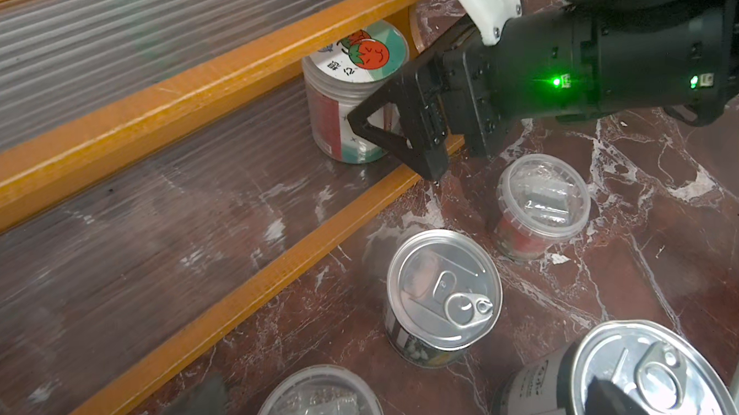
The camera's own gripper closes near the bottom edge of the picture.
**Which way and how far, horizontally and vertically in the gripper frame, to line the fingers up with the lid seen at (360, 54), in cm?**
To line the gripper up with the lid seen at (360, 54) in its own frame, it should move 3.1 cm left and 4.7 cm up.

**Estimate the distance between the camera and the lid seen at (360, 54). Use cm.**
The photo places the lid seen at (360, 54) at a depth of 28.4 cm.

